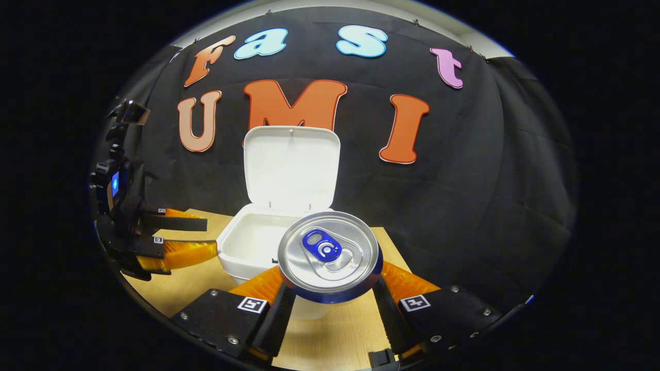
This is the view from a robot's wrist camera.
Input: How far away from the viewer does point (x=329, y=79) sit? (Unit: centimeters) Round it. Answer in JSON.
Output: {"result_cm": 42}
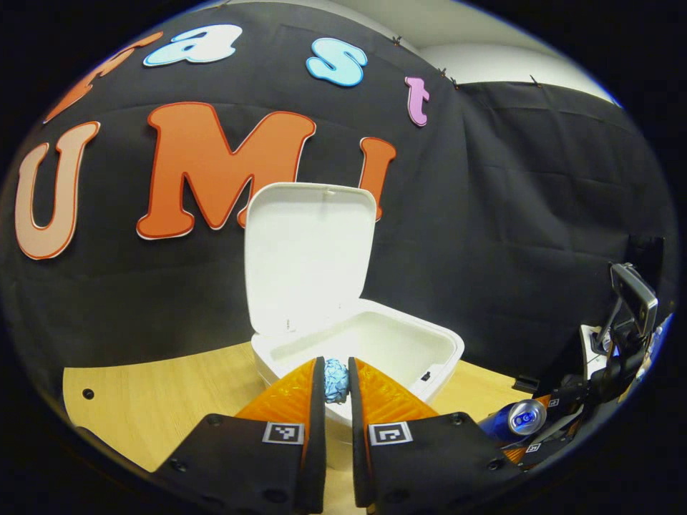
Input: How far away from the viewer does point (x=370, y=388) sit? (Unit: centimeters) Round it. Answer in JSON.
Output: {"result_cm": 10}
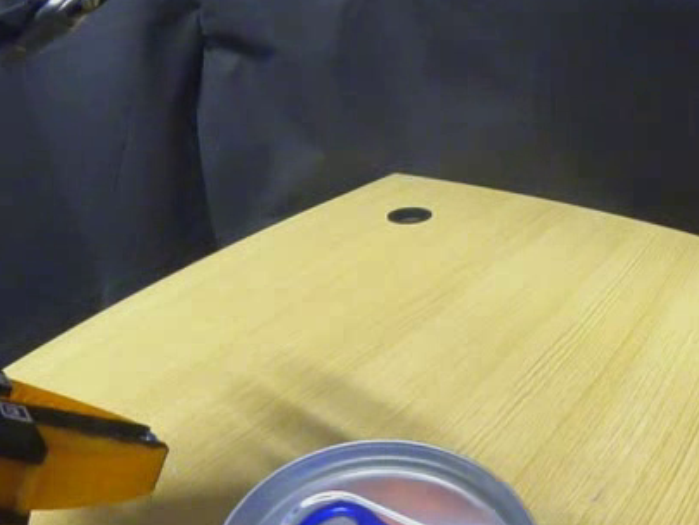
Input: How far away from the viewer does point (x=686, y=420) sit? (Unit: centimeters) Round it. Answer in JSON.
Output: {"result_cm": 28}
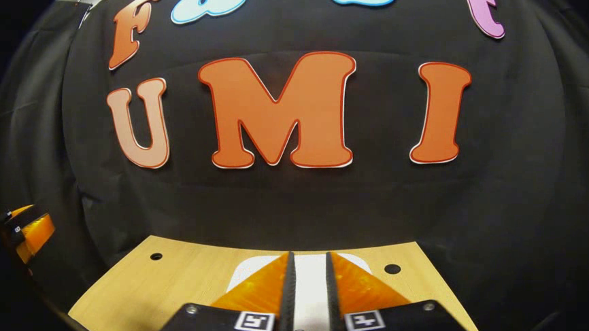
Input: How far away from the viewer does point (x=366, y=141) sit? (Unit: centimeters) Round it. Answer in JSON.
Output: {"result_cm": 48}
